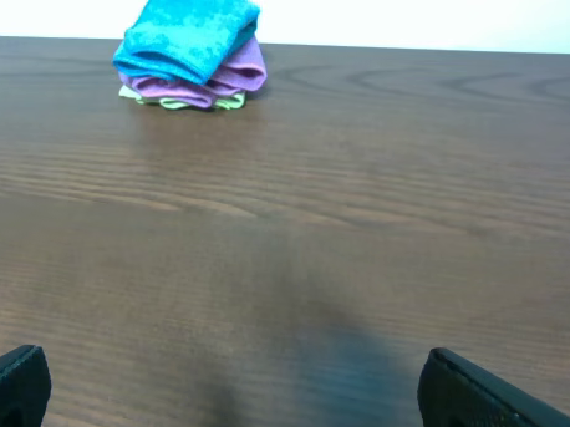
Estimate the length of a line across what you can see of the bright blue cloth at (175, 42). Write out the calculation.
Actual size ~ 12.3 cm
Endpoints: (122, 42), (244, 42)
Size in pixels = 244 - 122 = 122 px
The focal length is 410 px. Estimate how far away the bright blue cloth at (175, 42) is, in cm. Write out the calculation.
Depth = focal length * actual size / size in pixels = 410 * 12.3 / 122 = 41.3 cm
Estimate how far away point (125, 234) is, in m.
0.313
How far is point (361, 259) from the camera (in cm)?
28.9
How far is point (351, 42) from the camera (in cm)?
56.4
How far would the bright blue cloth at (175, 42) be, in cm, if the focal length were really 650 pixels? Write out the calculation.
Depth = focal length * actual size / size in pixels = 650 * 12.3 / 122 = 65.5 cm
